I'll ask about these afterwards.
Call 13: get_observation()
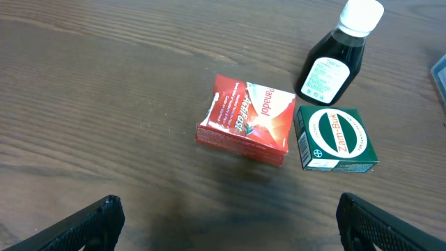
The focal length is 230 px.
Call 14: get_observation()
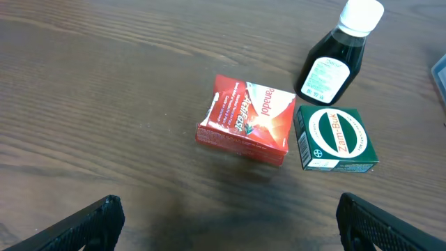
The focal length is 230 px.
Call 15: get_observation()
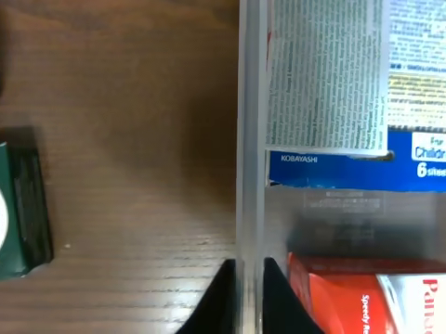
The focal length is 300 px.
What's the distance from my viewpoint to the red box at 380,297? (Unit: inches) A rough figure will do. roughly 5 inches
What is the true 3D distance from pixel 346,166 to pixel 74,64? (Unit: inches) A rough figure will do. roughly 6 inches
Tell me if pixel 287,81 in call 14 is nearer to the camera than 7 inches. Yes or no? no
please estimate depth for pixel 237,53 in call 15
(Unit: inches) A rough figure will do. roughly 7 inches
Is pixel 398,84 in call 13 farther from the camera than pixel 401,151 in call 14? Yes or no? yes
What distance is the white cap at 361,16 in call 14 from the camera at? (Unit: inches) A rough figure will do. roughly 7 inches
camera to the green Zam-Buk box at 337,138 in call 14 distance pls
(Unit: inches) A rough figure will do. roughly 8 inches
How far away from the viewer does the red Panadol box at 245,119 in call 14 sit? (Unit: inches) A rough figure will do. roughly 8 inches
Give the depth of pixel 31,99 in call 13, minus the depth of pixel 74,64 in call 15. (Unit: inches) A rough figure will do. 3 inches
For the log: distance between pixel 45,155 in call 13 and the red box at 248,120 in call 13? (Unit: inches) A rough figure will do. roughly 8 inches
